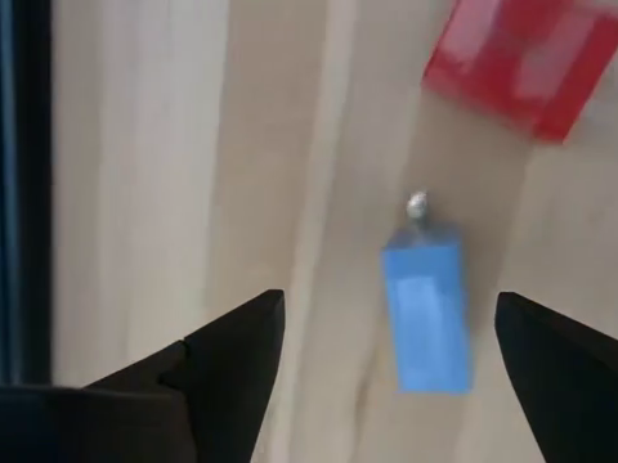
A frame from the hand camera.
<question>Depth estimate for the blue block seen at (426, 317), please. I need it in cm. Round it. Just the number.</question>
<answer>15</answer>
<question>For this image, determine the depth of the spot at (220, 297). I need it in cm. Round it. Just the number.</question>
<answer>23</answer>
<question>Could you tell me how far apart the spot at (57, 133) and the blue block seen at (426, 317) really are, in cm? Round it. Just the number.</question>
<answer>22</answer>
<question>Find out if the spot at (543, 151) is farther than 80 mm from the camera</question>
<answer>yes</answer>
